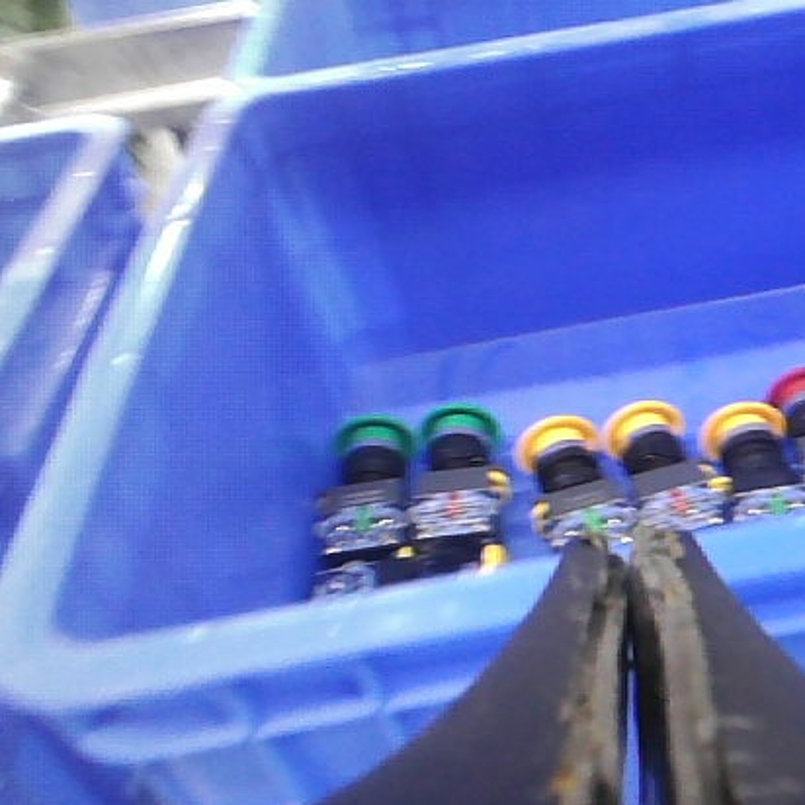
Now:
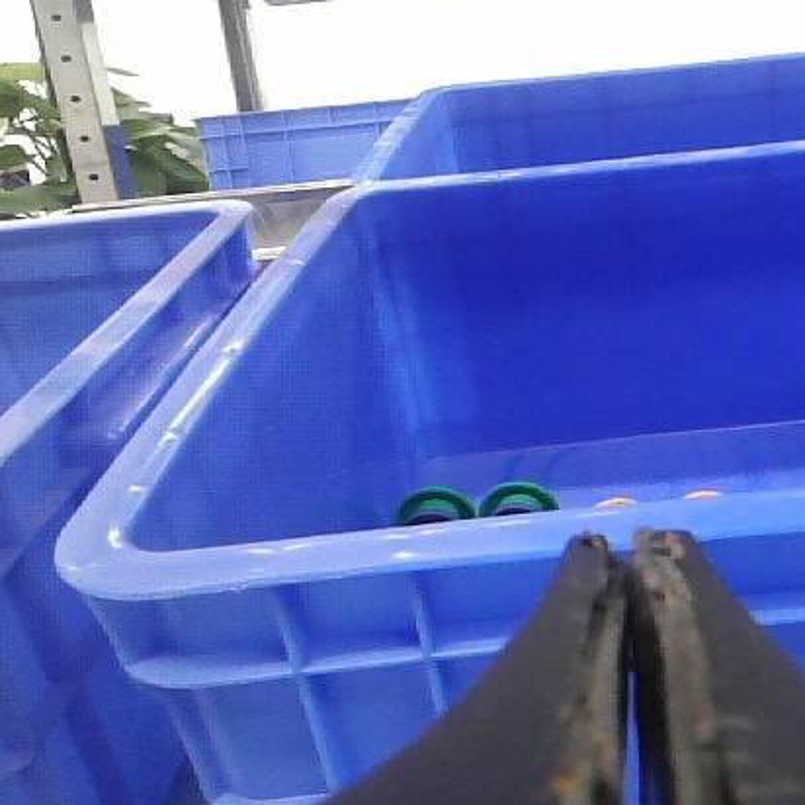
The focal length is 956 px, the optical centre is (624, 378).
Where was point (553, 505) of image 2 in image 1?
[495, 423]
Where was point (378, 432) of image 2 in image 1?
[302, 363]
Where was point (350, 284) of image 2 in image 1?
[249, 213]
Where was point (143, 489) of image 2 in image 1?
[62, 556]
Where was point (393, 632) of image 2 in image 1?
[346, 683]
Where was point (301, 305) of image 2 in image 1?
[199, 264]
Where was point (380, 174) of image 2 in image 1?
[263, 67]
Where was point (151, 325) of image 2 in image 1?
[36, 303]
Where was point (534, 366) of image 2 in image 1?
[458, 266]
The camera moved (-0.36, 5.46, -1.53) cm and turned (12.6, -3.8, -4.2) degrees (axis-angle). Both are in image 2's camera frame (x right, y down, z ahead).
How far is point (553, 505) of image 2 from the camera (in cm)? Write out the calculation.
Same point in image 1: (495, 423)
Lens distortion: small
Corrected for the turn = (495, 423) rotated by (-12.6, 3.8, 4.2) degrees = (545, 631)
Parallax in y = 631 − 505 = 126 px
Pixels from centre = 631 − 378 = 253 px
Depth = (focal length × move down − pixels from centre × move ahead) / parallax = (956 × 5.46 − 253 × (-1.53)) / 126 = (5219.76 − (-387.09)) / 126 = 5606.85 / 126 = 44.5 cm
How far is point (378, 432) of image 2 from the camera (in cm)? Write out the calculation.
Same point in image 1: (302, 363)
Lens distortion: small
Corrected for the turn = (302, 363) rotated by (-12.6, 3.8, 4.2) degrees = (360, 553)
Parallax in y = 553 − 432 = 121 px
Pixels from centre = 553 − 378 = 175 px
Depth = (focal length × move down − pixels from centre × move ahead) / parallax = (956 × 5.46 − 175 × (-1.53)) / 121 = (5219.76 − (-267.75)) / 121 = 5487.51 / 121 = 45.4 cm
